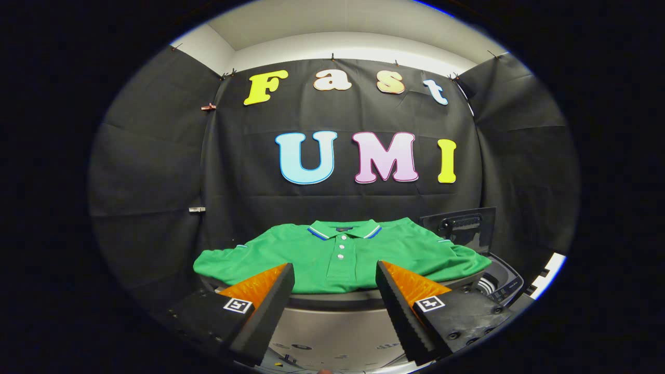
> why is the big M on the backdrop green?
The big M isn't green, it's pink/purple.
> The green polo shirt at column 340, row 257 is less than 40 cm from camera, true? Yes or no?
yes
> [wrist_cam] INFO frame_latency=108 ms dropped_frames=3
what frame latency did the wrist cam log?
The log shows a frame latency of 108 ms.
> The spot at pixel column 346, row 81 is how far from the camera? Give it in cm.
82 cm
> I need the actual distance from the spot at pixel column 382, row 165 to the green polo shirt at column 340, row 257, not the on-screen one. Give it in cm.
74 cm
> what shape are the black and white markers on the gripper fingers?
roughly square
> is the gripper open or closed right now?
open
